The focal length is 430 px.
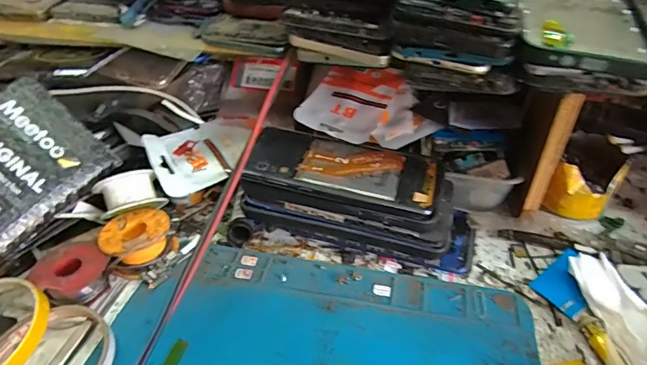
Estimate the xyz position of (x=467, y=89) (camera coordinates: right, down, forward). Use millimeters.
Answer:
(94, -61, 277)

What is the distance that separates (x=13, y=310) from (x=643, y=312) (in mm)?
460

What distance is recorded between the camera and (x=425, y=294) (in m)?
0.325

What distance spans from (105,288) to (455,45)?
0.309 metres

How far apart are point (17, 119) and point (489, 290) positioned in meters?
0.383

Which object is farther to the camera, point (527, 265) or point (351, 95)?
point (351, 95)

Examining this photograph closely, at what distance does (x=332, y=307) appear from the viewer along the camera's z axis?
32.0 cm

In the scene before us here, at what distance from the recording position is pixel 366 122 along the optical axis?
39.3cm

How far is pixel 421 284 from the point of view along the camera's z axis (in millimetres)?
331

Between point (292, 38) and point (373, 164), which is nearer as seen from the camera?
point (292, 38)

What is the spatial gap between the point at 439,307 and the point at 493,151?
6.04 inches

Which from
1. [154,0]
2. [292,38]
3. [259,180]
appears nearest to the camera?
[292,38]

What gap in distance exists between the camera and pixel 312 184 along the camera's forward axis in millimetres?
322

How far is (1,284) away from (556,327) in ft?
1.307

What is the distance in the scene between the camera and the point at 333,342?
29.7cm

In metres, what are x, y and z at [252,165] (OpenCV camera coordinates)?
(-0.056, -0.013, 0.337)

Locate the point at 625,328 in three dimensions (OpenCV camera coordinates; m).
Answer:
(0.208, 0.101, 0.286)

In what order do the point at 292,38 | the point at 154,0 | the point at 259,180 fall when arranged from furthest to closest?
the point at 154,0 > the point at 259,180 > the point at 292,38

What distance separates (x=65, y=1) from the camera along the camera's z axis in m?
0.396

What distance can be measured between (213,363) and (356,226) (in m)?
0.141

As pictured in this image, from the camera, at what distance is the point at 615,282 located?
312 mm

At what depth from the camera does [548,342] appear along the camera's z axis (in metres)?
0.293
